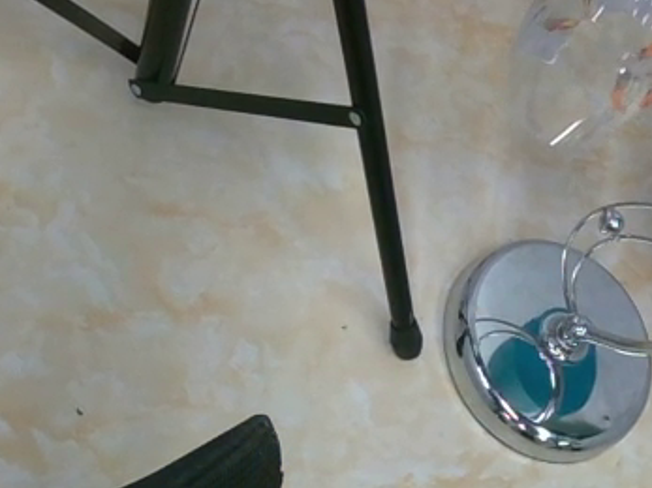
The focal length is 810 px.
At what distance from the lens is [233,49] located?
1.777 ft

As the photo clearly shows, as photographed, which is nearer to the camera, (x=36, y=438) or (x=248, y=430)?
(x=248, y=430)

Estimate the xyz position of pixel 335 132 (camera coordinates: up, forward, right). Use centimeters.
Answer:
(7.0, 53.6, 0.9)

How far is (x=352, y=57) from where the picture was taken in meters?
0.356

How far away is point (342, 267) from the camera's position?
49.3 centimetres

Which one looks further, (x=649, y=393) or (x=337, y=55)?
(x=337, y=55)

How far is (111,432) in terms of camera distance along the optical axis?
41.6 cm

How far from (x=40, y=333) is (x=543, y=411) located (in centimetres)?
27.1

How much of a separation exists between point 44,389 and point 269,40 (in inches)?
10.25

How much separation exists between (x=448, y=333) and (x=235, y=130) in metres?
0.174

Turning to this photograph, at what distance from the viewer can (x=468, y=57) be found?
1.982 ft

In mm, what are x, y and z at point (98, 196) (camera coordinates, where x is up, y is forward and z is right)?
(24, 470, -115)

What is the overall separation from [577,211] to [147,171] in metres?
0.288

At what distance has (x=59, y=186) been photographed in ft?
1.535

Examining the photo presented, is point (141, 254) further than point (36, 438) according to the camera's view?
Yes

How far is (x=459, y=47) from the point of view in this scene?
0.605m

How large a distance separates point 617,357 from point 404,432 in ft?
0.500

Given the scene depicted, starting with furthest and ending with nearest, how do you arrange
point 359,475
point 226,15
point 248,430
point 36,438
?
point 226,15 > point 359,475 > point 36,438 > point 248,430

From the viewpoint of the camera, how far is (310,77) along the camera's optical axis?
0.551 m

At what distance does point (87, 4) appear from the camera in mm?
524

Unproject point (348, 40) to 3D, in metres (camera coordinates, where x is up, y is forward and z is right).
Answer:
(0.084, 0.351, 0.011)

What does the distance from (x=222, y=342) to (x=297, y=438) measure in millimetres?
65

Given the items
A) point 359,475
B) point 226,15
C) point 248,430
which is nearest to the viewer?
point 248,430
